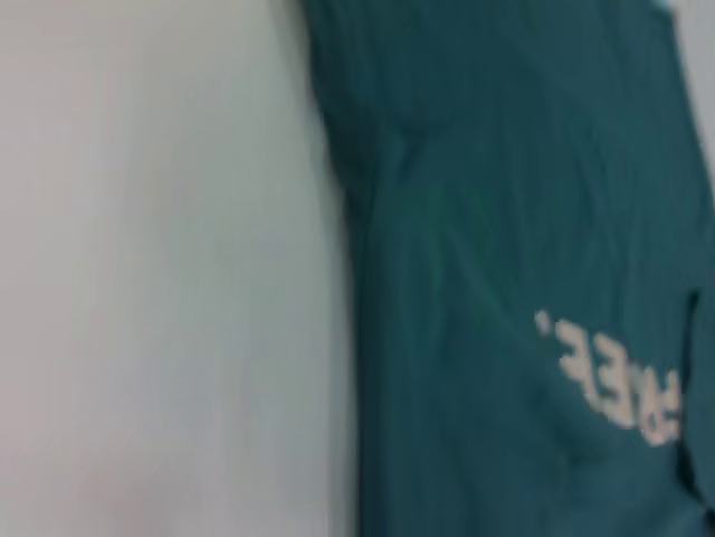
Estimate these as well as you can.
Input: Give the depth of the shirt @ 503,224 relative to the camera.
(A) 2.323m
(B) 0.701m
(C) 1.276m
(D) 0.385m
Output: (D)
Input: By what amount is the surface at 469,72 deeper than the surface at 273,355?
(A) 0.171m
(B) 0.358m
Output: (A)
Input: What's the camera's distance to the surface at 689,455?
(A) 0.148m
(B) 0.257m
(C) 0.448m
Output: (C)
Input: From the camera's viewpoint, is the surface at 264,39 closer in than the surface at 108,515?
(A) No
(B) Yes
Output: (A)
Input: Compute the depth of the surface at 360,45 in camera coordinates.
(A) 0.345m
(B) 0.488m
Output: (A)
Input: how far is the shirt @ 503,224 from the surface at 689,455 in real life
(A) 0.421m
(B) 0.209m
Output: (B)
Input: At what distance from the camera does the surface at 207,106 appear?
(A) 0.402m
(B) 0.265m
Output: (B)
